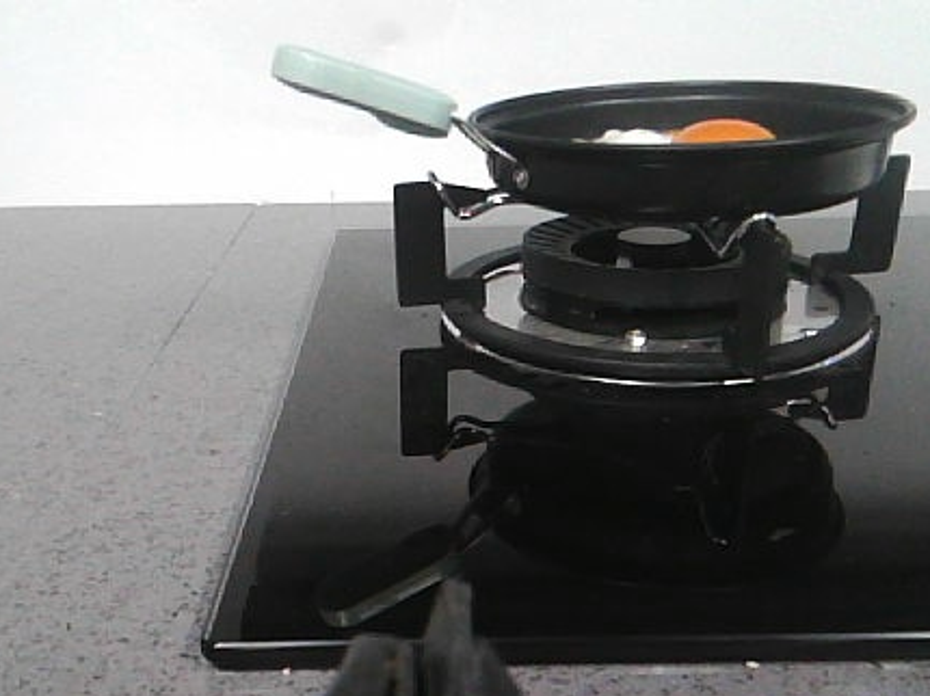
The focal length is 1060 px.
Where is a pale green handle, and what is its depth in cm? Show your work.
Pixel: (362, 85)
Endpoints: (274, 62), (454, 122)
Apparent size = √((454 - 274)² + (122 - 62)²) = 190 px
True size ≈ 6.3 cm
Distance = focal length · true size / apparent size = 1060 · 6.3 / 190 = 35.1 cm
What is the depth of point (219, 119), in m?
0.682
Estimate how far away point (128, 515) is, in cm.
31.4
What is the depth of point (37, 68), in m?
0.664
